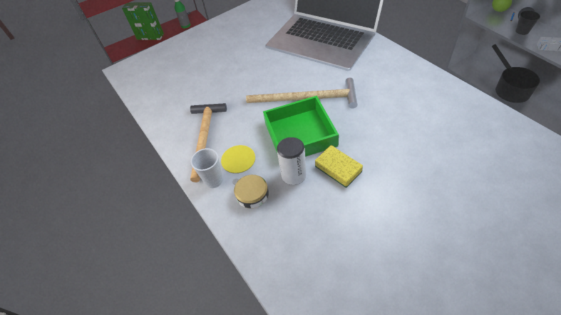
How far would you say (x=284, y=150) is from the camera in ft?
2.757

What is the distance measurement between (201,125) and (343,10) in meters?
0.679

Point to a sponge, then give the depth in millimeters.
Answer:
[339, 166], 912 millimeters

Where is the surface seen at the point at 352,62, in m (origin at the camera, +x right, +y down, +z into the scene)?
(0.240, -0.315, 1.180)

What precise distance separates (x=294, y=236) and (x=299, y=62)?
2.129ft

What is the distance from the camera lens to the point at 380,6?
1222 mm

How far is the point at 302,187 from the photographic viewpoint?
0.918m

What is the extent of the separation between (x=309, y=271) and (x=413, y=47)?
2366 mm

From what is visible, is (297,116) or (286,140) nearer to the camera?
(286,140)

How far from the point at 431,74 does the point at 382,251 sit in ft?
2.062

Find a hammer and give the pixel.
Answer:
(308,94)

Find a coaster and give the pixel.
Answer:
(238, 159)

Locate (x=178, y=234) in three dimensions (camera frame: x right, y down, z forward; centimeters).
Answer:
(-54.8, 41.6, 191.5)

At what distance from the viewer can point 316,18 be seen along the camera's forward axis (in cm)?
135.8

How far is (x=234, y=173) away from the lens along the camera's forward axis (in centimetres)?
96.6

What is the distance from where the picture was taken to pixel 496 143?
3.086ft

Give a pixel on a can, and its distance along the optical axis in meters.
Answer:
[292,160], 0.837 meters

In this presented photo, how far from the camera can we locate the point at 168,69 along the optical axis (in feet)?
4.200

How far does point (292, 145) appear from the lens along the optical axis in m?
0.847

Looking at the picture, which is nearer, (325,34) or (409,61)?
(409,61)

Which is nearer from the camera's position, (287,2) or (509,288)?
(509,288)
